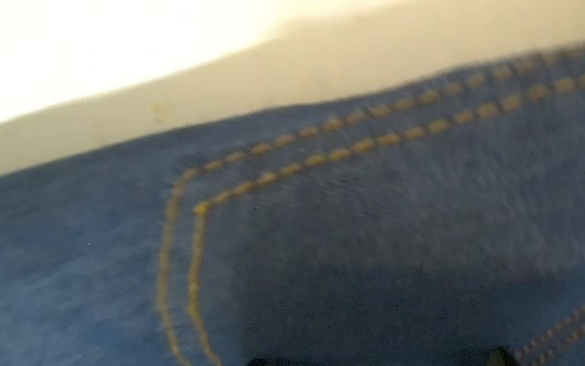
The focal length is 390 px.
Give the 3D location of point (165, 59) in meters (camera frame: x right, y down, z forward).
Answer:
(-0.032, -0.031, 0.112)

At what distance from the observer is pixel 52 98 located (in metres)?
0.121

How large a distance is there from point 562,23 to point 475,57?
0.95 inches

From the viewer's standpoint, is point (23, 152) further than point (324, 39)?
Yes

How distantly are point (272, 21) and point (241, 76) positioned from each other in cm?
1.6

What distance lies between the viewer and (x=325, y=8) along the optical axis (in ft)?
0.329

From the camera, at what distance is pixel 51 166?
122mm

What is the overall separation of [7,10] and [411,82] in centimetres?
10.9

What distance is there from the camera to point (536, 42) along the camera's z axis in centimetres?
8.8

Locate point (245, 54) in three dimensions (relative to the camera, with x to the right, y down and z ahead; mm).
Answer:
(-11, -32, 107)

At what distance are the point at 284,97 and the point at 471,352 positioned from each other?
8.1cm

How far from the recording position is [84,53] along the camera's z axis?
11.7cm

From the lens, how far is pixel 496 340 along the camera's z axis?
0.096 meters

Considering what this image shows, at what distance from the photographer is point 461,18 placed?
3.63 inches

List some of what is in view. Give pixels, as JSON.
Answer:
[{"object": "back pocket", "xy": [443, 207]}]

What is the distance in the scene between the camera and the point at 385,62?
9.8cm
